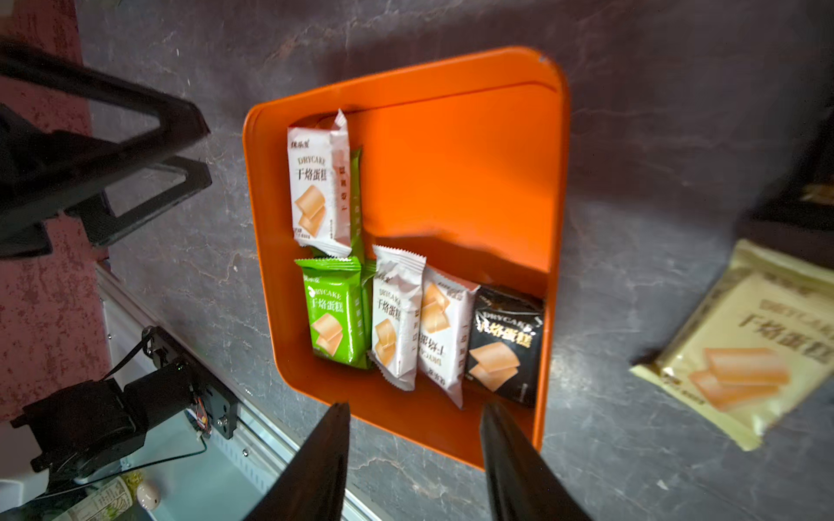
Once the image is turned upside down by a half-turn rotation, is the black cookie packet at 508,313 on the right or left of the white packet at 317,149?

left

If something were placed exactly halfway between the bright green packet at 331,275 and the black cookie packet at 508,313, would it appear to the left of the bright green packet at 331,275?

no

